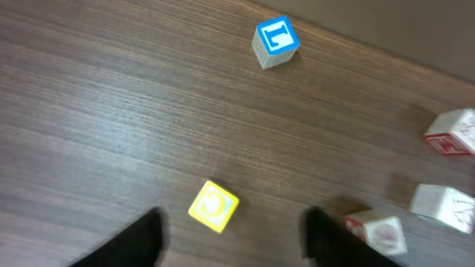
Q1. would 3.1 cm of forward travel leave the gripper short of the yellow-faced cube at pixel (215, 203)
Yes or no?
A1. yes

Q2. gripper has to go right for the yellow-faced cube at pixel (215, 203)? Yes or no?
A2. no

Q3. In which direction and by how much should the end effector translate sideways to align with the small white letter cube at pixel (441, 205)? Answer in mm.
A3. right: 174 mm

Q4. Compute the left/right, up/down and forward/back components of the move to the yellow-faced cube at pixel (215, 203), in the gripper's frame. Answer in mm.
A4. left: 17 mm, down: 58 mm and forward: 73 mm

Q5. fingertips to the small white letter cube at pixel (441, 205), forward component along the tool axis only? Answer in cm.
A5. 8.6 cm

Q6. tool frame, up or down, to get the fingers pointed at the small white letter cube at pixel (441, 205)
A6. down

